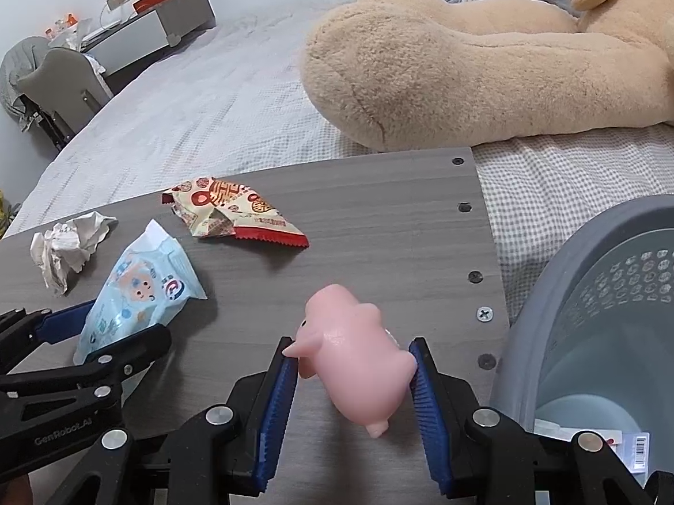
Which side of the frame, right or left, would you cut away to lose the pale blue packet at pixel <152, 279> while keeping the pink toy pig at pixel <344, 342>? left
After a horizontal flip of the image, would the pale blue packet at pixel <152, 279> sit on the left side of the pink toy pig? no
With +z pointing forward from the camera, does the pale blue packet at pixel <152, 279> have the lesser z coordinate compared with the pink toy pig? no
